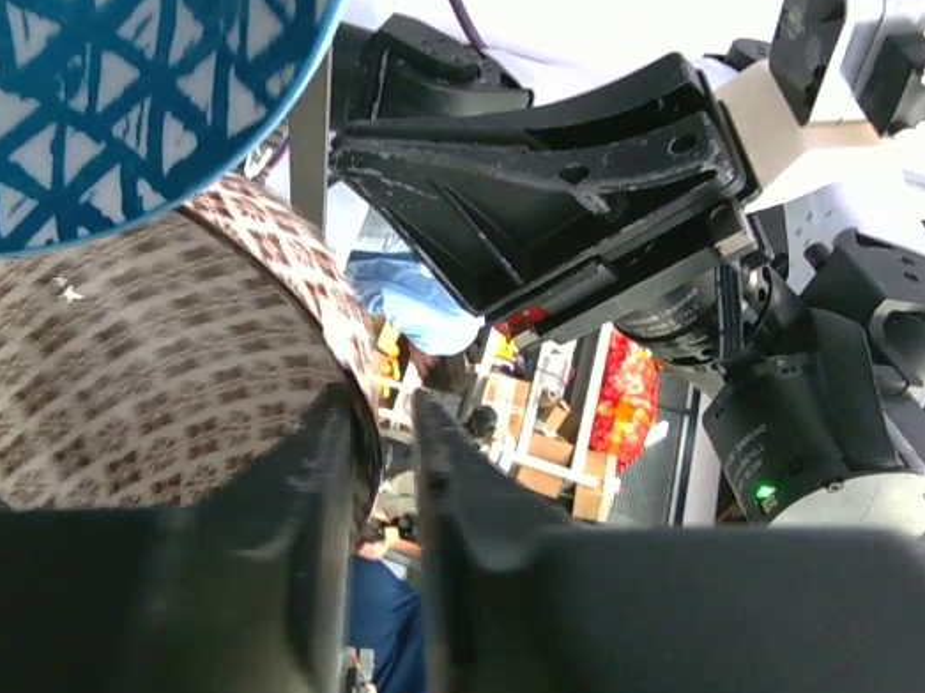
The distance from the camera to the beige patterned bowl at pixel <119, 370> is 7.9 in.
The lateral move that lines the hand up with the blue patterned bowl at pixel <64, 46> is 2.0 in left.
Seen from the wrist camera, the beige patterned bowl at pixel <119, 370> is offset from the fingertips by 3.1 in left.
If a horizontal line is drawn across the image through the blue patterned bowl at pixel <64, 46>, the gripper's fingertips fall below it.
